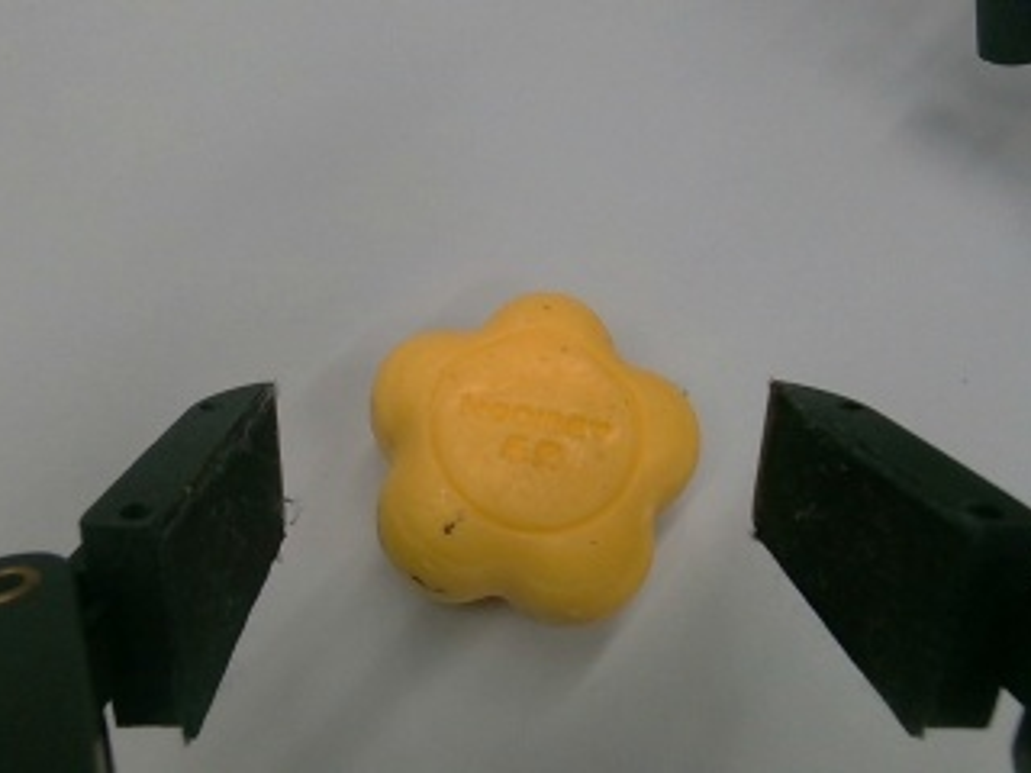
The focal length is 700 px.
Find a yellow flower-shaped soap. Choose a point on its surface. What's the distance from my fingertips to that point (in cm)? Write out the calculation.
Where the fingertips would meet: at (504, 433), depth ≈ 11.4 cm
Yellow flower-shaped soap: at (536, 436), depth ≈ 12.7 cm
Ahead = object depth - fingertip depth = 12.7 - 11.4 = 1.3 cm
Right of the fingertips ≈ 0.7 cm
Down from the fingertips ≈ 0.1 cm
Distance = sqrt(ahead^2 + right^2 + down^2) = sqrt(1.3^2 + 0.7^2 + 0.1^2) = 1.5 cm
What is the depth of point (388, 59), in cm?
21.2
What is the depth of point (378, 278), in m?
0.180
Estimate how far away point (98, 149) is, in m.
0.196
